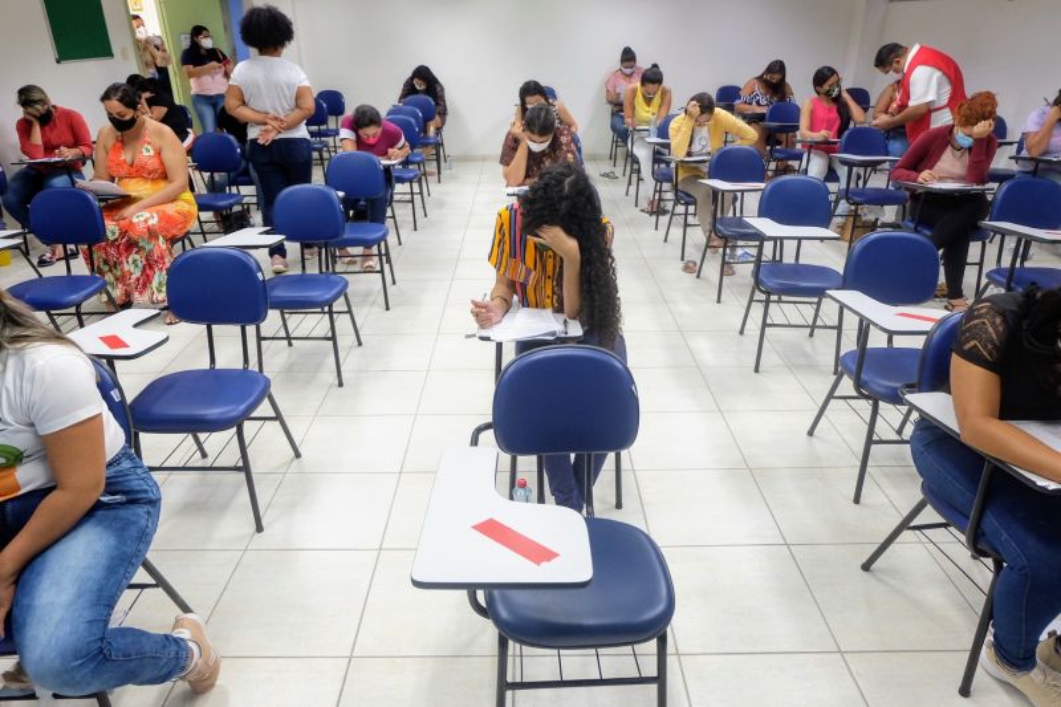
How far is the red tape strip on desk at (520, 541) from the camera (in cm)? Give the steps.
Endpoints: (478, 522), (550, 562)
Real size ≈ 17.0 cm
Apparent size = √((550 − 478)² + (562 − 522)²) = 82 px
Focal length ≈ 670 px
Distance = focal length × real size / apparent size = 670 × 17.0 / 82 = 138.9 cm
